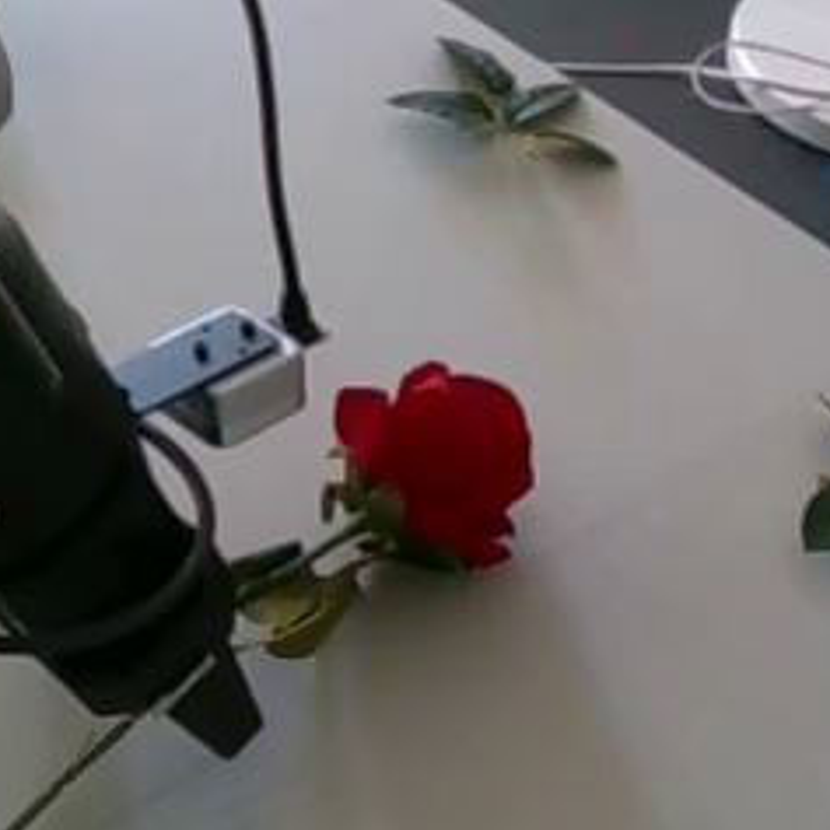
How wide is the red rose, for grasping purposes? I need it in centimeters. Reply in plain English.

About 7.7 cm.

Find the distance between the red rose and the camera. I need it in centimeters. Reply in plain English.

Somewhere near 50.4 cm.

